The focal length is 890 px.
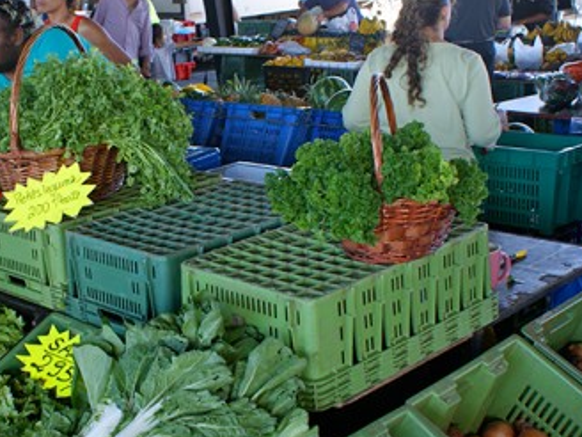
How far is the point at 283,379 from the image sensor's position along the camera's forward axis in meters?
1.80

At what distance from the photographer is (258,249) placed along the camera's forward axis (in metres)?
2.22

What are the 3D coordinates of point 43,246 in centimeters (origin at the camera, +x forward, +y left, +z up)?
(240, 68, -8)

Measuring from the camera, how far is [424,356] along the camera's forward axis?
2.21 m

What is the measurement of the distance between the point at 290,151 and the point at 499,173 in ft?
4.02

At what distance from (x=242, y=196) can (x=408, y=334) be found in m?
0.83

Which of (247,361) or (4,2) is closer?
(247,361)

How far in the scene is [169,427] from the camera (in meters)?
1.72

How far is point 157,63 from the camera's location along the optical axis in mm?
9449

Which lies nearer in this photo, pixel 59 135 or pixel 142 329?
pixel 142 329

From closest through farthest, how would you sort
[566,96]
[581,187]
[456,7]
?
[581,187] < [566,96] < [456,7]

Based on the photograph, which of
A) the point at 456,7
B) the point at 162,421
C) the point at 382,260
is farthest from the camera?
the point at 456,7

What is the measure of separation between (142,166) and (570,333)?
1.31 m

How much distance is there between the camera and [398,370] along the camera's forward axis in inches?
83.7

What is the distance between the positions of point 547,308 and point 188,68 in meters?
9.45

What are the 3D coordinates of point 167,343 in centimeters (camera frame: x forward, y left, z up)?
(186, 26, -26)

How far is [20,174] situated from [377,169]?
3.41 feet

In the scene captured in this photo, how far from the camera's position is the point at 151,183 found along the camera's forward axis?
2.59 m

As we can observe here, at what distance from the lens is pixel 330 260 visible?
213 centimetres

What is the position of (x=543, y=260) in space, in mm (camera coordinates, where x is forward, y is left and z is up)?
(3012, -818, -135)

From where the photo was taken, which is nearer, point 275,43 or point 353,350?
point 353,350

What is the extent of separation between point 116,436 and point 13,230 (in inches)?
33.1

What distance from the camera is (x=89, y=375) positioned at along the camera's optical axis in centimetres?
187
